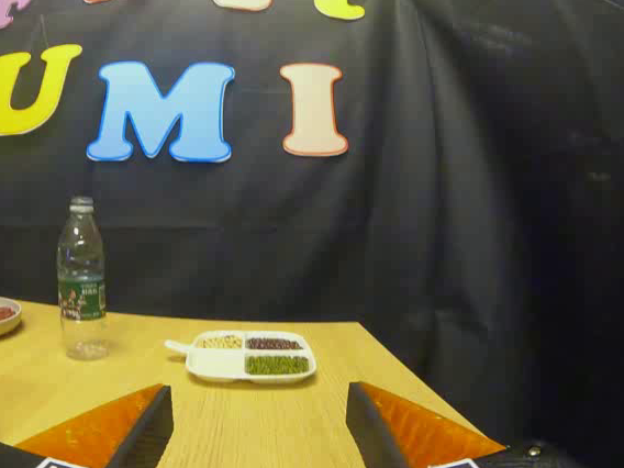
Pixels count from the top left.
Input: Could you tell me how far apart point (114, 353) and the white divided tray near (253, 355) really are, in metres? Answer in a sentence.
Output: From point (114, 353) to the white divided tray near (253, 355) it is 0.193 metres.
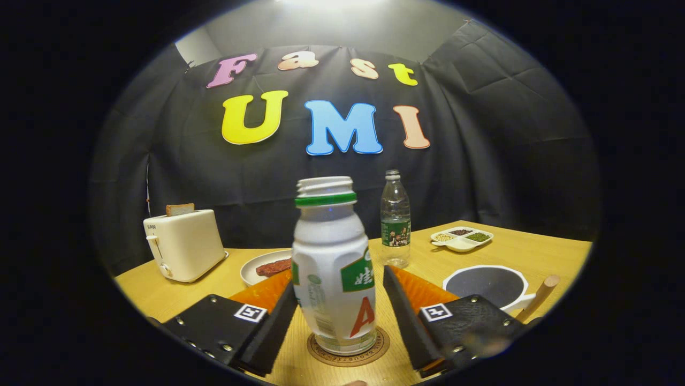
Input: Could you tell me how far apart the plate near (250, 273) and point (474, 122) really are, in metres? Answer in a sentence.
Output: From the plate near (250, 273) to point (474, 122) it is 1.200 metres.
